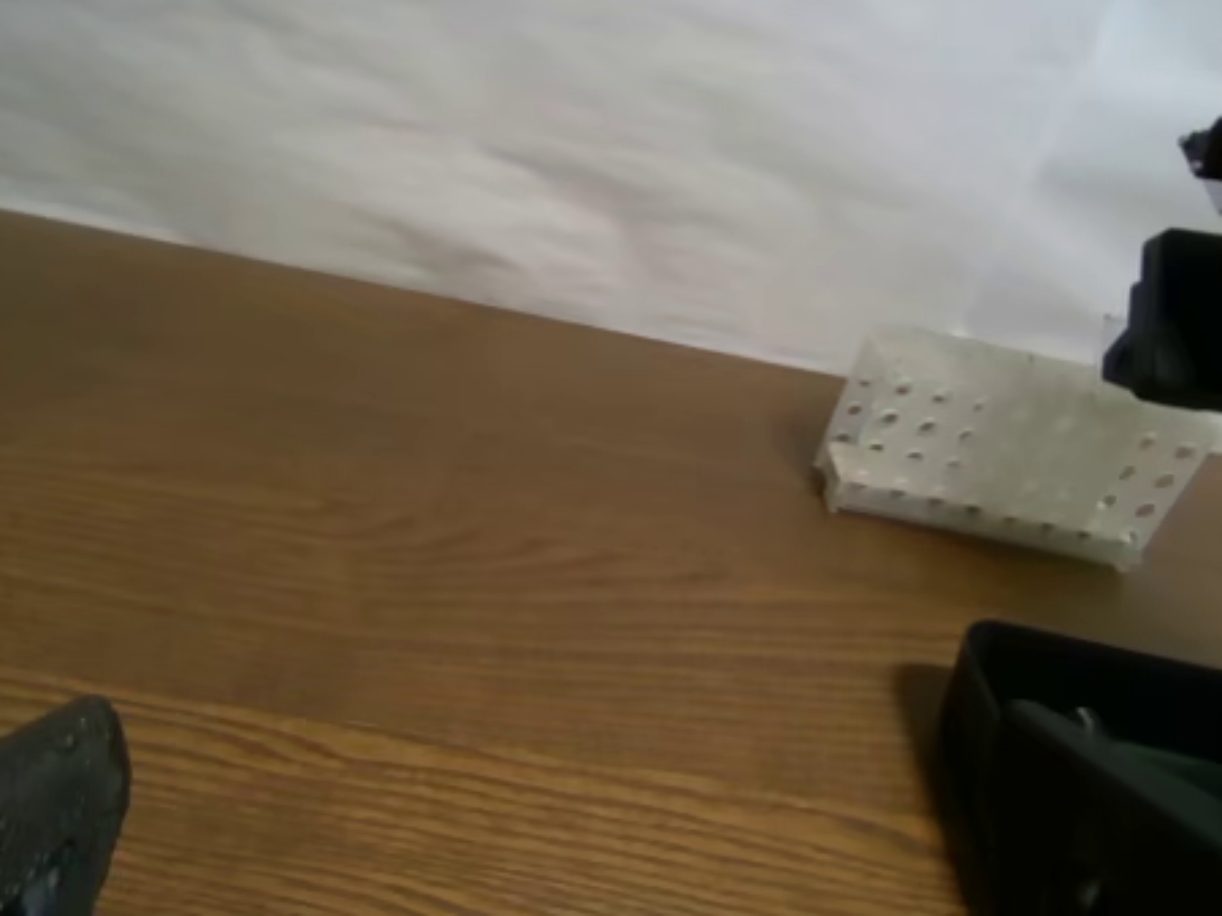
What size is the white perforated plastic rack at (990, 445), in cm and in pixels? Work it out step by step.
True size ≈ 18.3 cm
Edge pixels: (837, 411), (1184, 482)
Size in the image = √((1184 - 837)² + (482 - 411)²) = 354 px
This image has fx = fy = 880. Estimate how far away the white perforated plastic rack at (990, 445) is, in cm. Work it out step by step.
Depth = focal length × true size / size in the image = 880 × 18.3 / 354 = 45.5 cm
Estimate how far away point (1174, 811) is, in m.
0.070
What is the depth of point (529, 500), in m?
0.441
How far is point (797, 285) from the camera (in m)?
0.619
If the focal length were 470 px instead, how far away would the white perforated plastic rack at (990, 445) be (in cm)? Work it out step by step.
Depth = focal length × true size / size in the image = 470 × 18.3 / 354 = 24.3 cm
